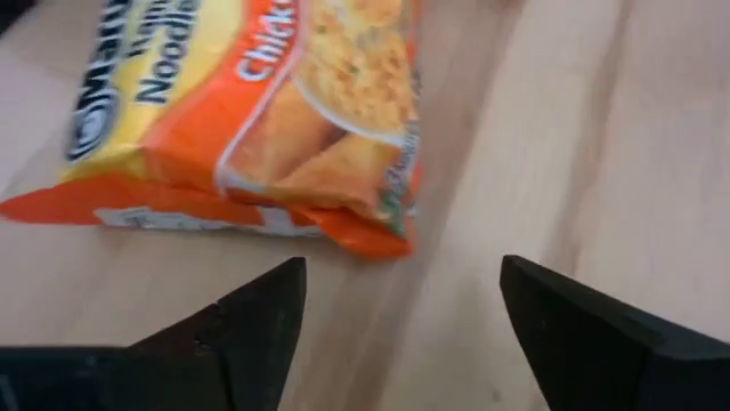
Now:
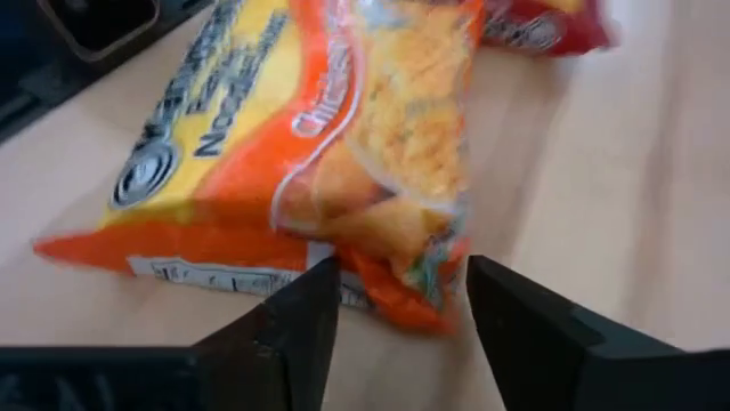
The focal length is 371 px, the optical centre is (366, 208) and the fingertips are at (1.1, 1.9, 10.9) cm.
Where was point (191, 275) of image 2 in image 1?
[159, 223]
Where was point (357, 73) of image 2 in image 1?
[302, 0]
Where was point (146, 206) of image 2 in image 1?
[98, 159]
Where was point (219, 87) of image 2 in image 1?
[156, 24]
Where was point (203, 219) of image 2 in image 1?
[160, 170]
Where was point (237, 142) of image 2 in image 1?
[183, 88]
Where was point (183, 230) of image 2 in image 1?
[142, 181]
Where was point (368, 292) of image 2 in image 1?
[329, 237]
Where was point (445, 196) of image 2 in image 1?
[398, 128]
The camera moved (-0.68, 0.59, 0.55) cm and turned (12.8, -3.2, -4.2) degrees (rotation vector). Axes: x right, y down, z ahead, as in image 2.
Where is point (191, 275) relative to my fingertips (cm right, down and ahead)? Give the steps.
Same point in image 1: (159, 223)
Lens distortion: small
Corrected for the turn = (159, 223) rotated by (-12.8, 3.2, 4.2) degrees = (176, 292)
Parallax in y = 292 - 275 = 17 px
Pixels from centre = 292 - 208 = 84 px
Depth = (focal length × move down - pixels from centre × move ahead) / parallax = (371 × 0.59 - 84 × 0.55) / 17 = (218.89 - 46.2) / 17 = 172.69 / 17 = 10.2 cm
Right of the camera = (x - centre x) × depth / focal length = (191 - 366) × 10.2 / 371 = -4.8 cm
Down from the camera = (y - centre y) × depth / focal length = (275 - 208) × 10.2 / 371 = 1.8 cm
Offset = (right, down, depth) - fingertips = (-4.8, 1.8, 10.2) - (1.1, 1.9, 10.9) = (-5.9, -0.1, -0.7) cm
Between the fingers? no
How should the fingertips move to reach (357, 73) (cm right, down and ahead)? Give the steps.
Same point in image 1: (302, 0)
Lens distortion: small
Corrected for the turn = (302, 0) rotated by (-12.8, 3.2, 4.2) degrees = (339, 96)
Parallax in y = 96 - 73 = 23 px
Pixels from centre = 96 - 208 = -112 px
Depth = (focal length × move down - pixels from centre × move ahead) / parallax = (371 × 0.59 - (-112) × 0.55) / 23 = (218.89 - (-61.6)) / 23 = 280.49 / 23 = 12.2 cm
Right of the camera = (x - centre x) × depth / focal length = (357 - 366) × 12.2 / 371 = -0.3 cm
Down from the camera = (y - centre y) × depth / focal length = (73 - 208) × 12.2 / 371 = -4.4 cm
Offset = (right, down, depth) - fingertips = (-0.3, -4.4, 12.2) - (1.1, 1.9, 10.9) = (-1.4, -6.3, 1.3) cm
Between the fingers? no
